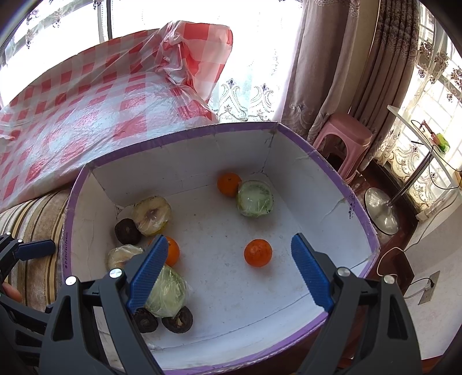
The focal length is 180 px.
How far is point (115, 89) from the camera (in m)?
0.364
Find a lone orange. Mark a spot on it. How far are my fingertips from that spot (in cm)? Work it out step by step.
Where the fingertips would meet: pixel (231, 238), depth ≈ 12.9 cm
Lone orange: pixel (257, 252), depth ≈ 21.6 cm
Forward = object depth - fingertip depth = 21.6 - 12.9 = 8.7 cm
Right of the fingertips ≈ 3.4 cm
Down from the fingertips ≈ 4.4 cm
Total distance = √(forward² + right² + down²) = √(8.7² + 3.4² + 4.4²) = 10.3 cm
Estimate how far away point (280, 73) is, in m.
0.863
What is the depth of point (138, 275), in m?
0.069
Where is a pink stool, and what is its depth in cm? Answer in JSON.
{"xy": [344, 138], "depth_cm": 81.5}
